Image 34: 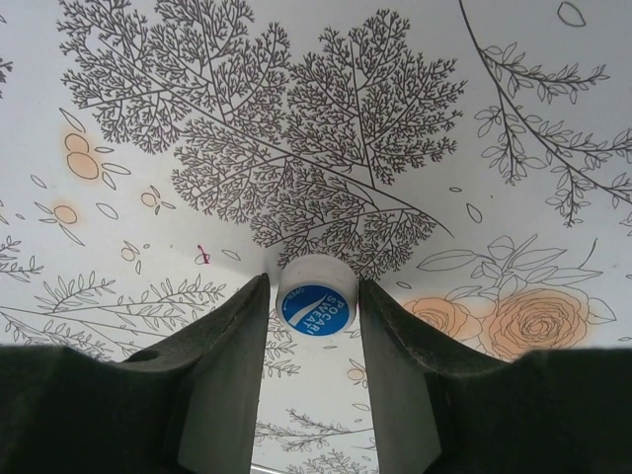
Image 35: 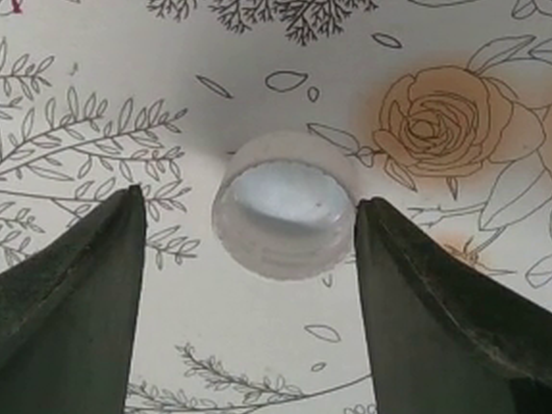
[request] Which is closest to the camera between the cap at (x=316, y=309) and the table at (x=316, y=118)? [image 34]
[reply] the table
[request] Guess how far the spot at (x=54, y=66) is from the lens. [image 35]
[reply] 15.9 centimeters
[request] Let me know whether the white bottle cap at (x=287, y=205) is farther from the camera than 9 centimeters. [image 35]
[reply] yes
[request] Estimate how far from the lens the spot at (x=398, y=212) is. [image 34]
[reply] 13.2 centimeters
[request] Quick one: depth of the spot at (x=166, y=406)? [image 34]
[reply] 5.3 centimeters
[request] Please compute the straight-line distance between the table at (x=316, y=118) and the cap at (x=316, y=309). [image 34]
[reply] 6.5 centimeters
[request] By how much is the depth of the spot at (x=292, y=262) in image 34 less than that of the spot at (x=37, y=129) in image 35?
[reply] 2.2 centimeters
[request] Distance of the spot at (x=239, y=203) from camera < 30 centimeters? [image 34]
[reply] yes
